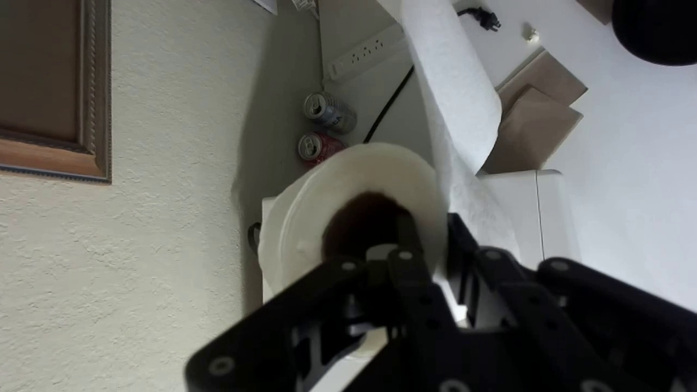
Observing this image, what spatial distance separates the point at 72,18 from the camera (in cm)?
42.9

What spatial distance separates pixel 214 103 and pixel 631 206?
0.66 meters

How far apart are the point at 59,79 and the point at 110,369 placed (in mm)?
305

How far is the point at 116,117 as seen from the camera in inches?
18.24

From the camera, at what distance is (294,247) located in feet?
0.56

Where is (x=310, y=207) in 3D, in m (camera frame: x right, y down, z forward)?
(-0.018, 0.004, 0.170)

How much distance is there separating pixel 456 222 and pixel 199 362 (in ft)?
0.35

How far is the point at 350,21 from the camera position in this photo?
2.906ft

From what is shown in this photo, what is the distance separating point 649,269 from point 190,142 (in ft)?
2.30

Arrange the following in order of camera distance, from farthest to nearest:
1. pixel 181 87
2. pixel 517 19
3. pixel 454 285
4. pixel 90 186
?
pixel 517 19 > pixel 181 87 > pixel 90 186 > pixel 454 285

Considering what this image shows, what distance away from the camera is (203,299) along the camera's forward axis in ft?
1.78

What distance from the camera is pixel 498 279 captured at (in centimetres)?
11.4

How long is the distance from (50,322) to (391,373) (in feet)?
1.39

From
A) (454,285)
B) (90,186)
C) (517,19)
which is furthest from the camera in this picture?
(517,19)

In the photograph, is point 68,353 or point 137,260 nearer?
point 68,353

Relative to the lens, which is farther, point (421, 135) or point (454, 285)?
point (421, 135)

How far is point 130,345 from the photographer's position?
1.458 feet

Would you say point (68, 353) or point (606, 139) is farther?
point (606, 139)

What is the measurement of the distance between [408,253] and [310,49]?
84.0cm

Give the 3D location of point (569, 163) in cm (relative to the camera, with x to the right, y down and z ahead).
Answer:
(36.3, -5.7, 66.8)

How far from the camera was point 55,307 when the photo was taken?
0.38 metres

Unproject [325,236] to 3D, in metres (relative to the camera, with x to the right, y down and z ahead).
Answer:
(-0.011, 0.016, 0.170)

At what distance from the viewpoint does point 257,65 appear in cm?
70.9
